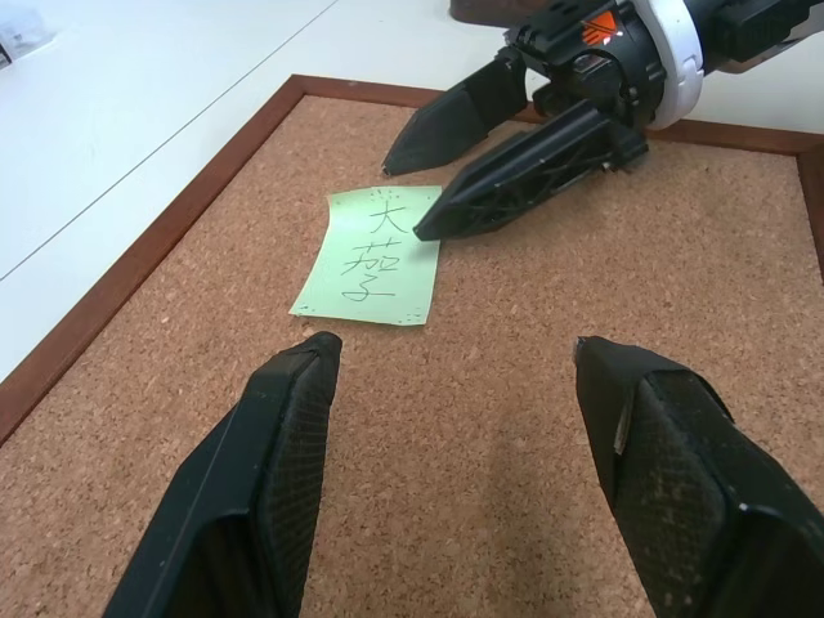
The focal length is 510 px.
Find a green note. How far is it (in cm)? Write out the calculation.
Position in the image: (374, 273)
Edge pixels: (322, 246), (436, 258)
Span in pixels = √((436 − 322)² + (258 − 246)²) = 115 px
Physical span ≈ 4.8 cm
Distance from the camera = focal length × physical span / span in pixels = 510 × 4.8 / 115 = 21.3 cm
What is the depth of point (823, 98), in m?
0.279
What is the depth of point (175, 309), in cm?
19.6
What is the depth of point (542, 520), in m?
0.139
